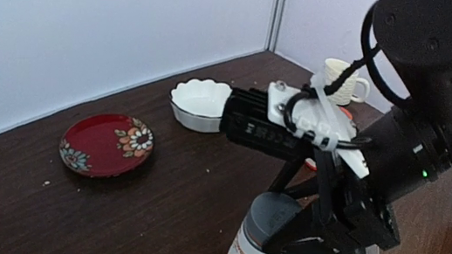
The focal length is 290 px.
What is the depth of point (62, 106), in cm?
57.5
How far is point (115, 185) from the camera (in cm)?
41.8
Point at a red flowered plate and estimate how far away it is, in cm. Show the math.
Location: (109, 145)
Edges: (59, 145), (153, 145)
Size in pixels = 153 − 59 = 94 px
True size ≈ 15.5 cm
Depth = focal length × true size / size in pixels = 290 × 15.5 / 94 = 47.8 cm
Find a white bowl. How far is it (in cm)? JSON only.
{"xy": [198, 101], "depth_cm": 59.0}
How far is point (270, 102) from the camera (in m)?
0.17
